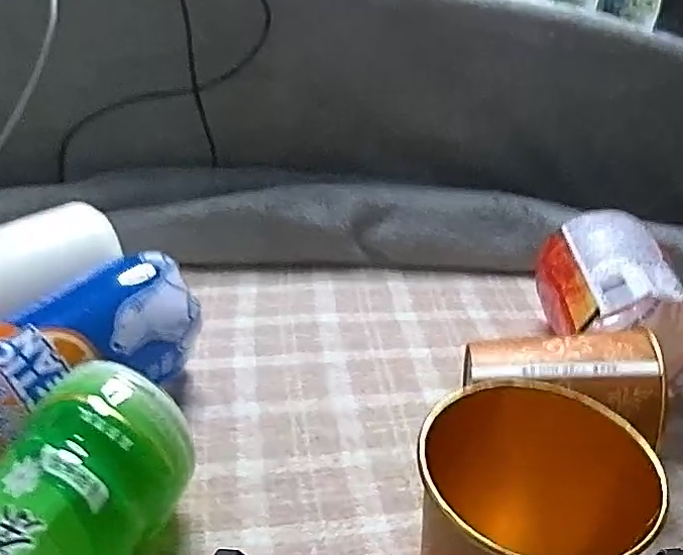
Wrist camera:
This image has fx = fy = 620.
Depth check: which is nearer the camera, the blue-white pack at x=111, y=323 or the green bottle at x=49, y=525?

the green bottle

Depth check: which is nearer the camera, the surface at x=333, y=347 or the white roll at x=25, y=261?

the white roll at x=25, y=261

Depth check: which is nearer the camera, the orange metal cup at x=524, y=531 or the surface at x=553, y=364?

the orange metal cup at x=524, y=531

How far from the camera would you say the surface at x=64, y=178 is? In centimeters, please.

42.6 cm, roughly.

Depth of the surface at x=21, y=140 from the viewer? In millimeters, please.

404 mm from the camera.

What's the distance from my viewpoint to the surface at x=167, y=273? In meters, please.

Its depth is about 0.288 m.

